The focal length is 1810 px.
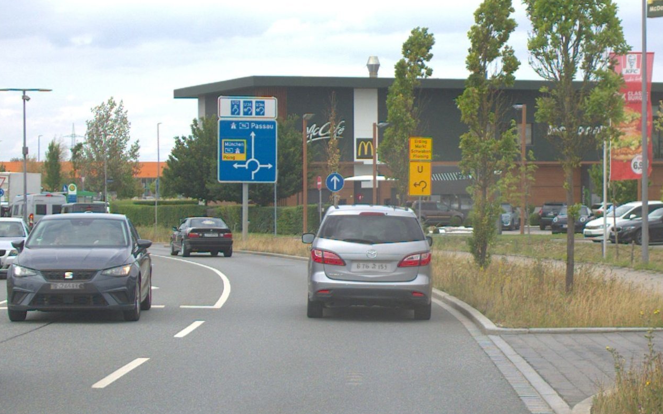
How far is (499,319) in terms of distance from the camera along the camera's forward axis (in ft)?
79.4

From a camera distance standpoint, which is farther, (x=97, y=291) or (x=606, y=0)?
(x=606, y=0)

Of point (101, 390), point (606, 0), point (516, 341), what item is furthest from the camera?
point (606, 0)

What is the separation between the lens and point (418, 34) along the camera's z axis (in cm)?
4658

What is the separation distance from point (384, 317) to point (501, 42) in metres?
13.2

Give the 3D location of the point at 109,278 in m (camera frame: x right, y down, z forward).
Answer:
(-2.88, 0.93, 23.48)

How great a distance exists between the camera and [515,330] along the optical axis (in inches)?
868

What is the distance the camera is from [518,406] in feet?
46.9

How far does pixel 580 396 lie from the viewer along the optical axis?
49.3ft

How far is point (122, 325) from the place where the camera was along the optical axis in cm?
2305

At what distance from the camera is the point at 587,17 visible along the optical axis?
87.0 feet

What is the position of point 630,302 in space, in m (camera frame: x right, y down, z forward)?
(4.18, 1.33, 25.33)

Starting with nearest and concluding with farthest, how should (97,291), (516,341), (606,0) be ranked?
(516,341)
(97,291)
(606,0)

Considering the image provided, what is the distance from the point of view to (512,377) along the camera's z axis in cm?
1690

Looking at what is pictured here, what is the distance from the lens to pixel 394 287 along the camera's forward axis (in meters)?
24.1

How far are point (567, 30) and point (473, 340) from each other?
735 centimetres

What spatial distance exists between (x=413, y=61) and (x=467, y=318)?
22957 millimetres

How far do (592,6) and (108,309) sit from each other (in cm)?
845

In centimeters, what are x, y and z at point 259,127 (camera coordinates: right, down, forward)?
(-299, -329, 7496)

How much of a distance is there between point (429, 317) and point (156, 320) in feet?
12.0

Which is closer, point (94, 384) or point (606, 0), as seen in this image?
point (94, 384)

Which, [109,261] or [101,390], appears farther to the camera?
[109,261]

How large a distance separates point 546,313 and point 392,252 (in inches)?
87.9
